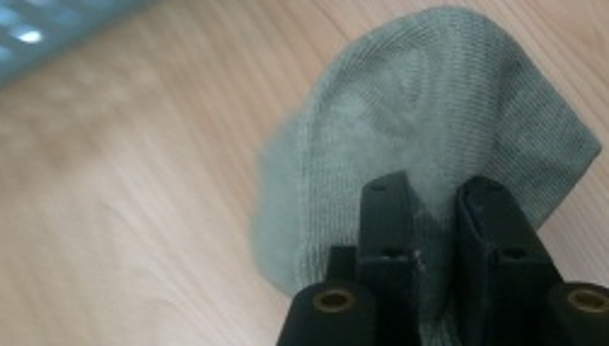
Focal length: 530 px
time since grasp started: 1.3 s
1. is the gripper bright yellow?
no, the gripper is black.
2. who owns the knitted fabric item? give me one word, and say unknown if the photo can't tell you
unknown
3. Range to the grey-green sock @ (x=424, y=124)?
11 cm
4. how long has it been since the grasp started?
1.3 s
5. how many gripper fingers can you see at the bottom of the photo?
two fingers
